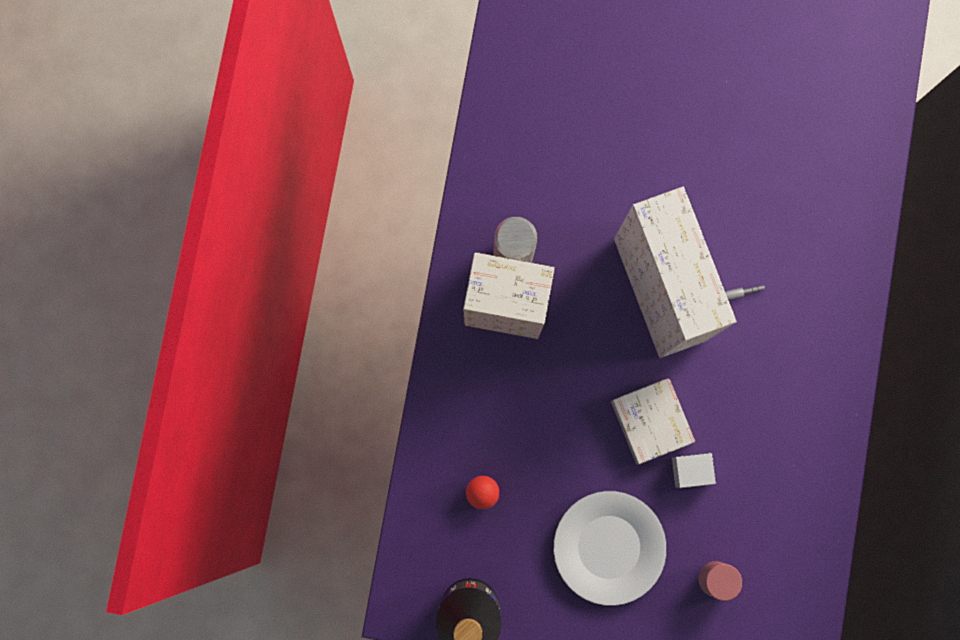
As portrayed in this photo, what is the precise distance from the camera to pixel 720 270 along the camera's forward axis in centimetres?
175.2

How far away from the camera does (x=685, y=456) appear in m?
1.68

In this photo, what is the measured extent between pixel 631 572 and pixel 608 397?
228mm

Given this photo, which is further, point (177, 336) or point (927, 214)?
point (927, 214)

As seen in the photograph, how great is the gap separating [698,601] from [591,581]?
0.14 metres

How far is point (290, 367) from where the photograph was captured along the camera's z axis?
2.54 metres

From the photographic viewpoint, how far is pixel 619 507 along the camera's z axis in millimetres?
1702

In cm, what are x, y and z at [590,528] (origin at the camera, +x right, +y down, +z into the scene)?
(14.4, 27.1, 170.6)

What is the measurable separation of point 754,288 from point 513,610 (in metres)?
0.53

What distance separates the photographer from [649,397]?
1.70 meters

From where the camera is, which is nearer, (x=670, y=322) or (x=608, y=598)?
(x=670, y=322)

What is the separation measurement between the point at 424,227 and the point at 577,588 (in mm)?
1147

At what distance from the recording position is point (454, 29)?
2723 mm

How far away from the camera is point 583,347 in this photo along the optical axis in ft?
5.71

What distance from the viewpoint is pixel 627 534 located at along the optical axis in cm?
170.5

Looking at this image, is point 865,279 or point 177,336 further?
point 865,279

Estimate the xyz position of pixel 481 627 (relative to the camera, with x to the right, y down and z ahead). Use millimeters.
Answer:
(2, 337, 1437)
